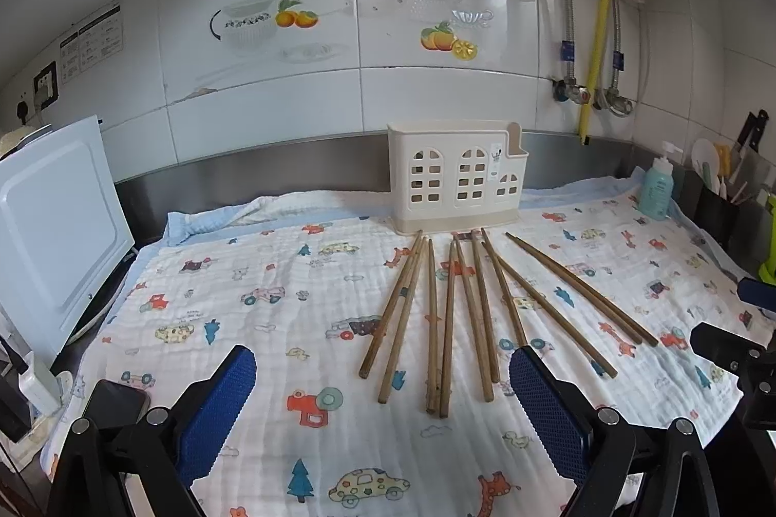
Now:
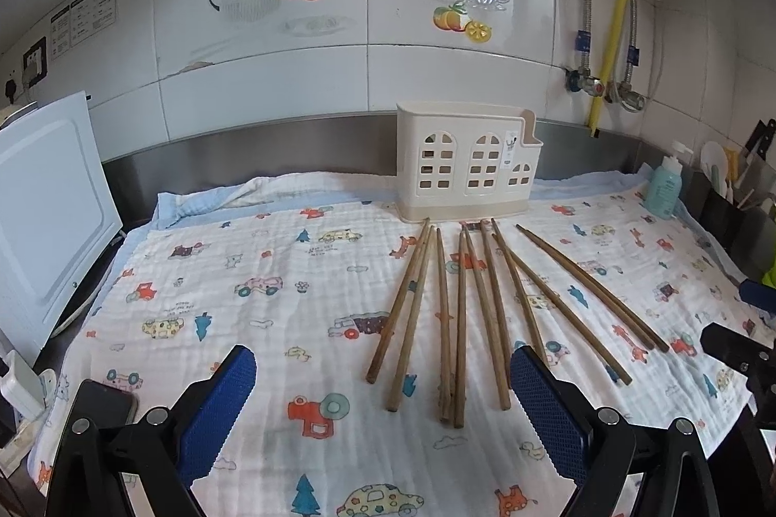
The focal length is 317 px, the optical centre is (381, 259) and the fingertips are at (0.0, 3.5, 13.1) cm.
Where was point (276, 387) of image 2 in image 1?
[278, 384]
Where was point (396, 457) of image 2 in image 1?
[385, 445]
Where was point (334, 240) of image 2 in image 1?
[333, 253]
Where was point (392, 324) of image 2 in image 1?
[383, 326]
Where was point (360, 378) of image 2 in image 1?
[353, 374]
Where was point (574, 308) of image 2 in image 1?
[560, 308]
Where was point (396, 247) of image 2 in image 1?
[390, 258]
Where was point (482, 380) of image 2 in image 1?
[468, 375]
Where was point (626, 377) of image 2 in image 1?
[612, 370]
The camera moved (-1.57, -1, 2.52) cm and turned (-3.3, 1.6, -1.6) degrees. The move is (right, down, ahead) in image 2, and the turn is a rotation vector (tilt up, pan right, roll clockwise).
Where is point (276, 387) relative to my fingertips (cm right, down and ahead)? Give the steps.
In image 1: (278, 384)
Lens distortion: large, but it has little effect on this depth
Without the rotation = (278, 384) rotated by (3.3, -1.6, 1.6) degrees = (267, 361)
Parallax in y = 361 - 387 = -26 px
Pixels from centre = 361 - 259 = 102 px
Depth = (focal length × move down - pixels from centre × move ahead) / parallax = (317 × (-1) - 102 × 2.52) / (-26) = (-317 - 257.04) / (-26) = -574.04 / (-26) = 22.1 cm
Right of the camera ≈ -8.1 cm
Down from the camera ≈ 9.9 cm
Offset = (right, down, depth) - fingertips = (-8.1, 9.9, 22.1) - (0.0, 3.5, 13.1) = (-8.1, 6.4, 9.0) cm
If I closed now, would that point be between the fingertips? no
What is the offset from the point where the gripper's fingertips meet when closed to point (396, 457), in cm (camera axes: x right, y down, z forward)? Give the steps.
In image 1: (385, 445)
Lens distortion: too large to triangulate
Depth by eye ≈ 17.2 cm
Right of the camera ≈ 0.9 cm
Down from the camera ≈ 12.5 cm
Offset = (right, down, depth) - fingertips = (0.9, 12.5, 17.2) - (0.0, 3.5, 13.1) = (0.9, 9.0, 4.1) cm
If I closed now, would that point be between the fingertips? no
